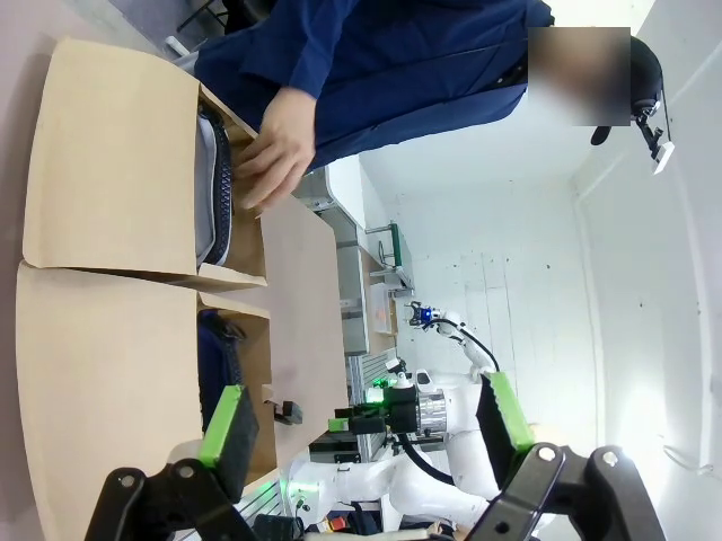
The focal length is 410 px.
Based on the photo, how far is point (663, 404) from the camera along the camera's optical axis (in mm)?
2205

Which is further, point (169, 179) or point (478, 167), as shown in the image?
point (478, 167)

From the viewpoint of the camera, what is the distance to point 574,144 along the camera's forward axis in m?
2.998

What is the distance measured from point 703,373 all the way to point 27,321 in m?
2.860

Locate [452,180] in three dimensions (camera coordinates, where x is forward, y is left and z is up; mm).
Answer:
(3587, -837, 869)

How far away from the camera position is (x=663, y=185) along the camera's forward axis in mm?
2171

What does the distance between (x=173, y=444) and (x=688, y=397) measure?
2.833m

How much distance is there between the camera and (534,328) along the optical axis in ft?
11.501

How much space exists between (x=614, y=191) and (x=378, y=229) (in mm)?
2133

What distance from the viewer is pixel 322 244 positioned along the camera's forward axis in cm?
114.3

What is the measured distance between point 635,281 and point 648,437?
3.959 feet

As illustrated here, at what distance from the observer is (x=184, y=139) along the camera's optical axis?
0.404m

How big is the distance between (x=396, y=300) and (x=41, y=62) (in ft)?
8.369

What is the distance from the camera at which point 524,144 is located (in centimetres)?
301.0

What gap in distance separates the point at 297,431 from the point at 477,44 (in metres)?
0.810

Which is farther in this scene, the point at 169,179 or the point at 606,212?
the point at 606,212

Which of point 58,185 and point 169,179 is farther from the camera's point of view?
point 169,179

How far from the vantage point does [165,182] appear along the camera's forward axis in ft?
1.225

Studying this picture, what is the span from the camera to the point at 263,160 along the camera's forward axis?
48.0 cm

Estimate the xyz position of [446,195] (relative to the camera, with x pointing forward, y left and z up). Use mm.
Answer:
(3793, -813, 772)

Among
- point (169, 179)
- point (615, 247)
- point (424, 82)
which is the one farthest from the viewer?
point (615, 247)

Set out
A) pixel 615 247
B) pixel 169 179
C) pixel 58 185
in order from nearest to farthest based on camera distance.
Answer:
1. pixel 58 185
2. pixel 169 179
3. pixel 615 247

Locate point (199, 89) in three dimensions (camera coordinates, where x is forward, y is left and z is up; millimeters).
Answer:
(426, 192, 222)
